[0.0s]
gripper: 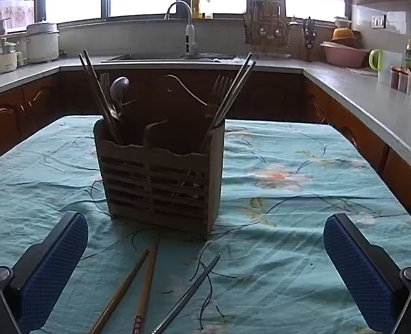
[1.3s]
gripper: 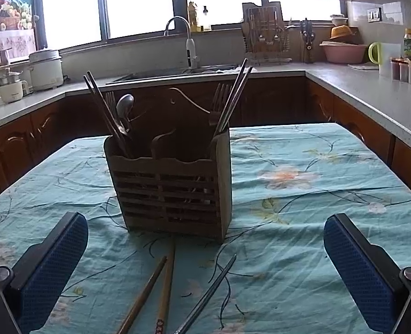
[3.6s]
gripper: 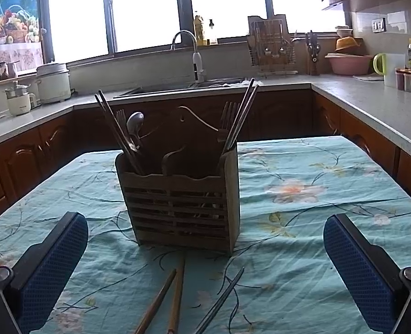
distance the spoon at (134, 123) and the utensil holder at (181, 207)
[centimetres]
About 14.3 cm.
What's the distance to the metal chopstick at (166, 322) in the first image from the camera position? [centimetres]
Close to 23.5 cm.
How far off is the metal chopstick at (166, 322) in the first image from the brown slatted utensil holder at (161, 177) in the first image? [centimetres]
Around 16.0 cm, point to point.
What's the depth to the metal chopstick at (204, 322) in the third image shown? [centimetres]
The metal chopstick at (204, 322) in the third image shown sits about 26.0 cm away.
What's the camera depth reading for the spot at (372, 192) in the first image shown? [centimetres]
41.9 cm, roughly.
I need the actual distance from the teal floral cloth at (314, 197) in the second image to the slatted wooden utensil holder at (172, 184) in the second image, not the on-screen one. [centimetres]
Around 21.9 cm, point to point.
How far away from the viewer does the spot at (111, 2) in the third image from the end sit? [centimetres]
Its depth is about 192.6 cm.
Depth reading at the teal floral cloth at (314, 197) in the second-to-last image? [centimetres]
It's about 41.0 cm away.
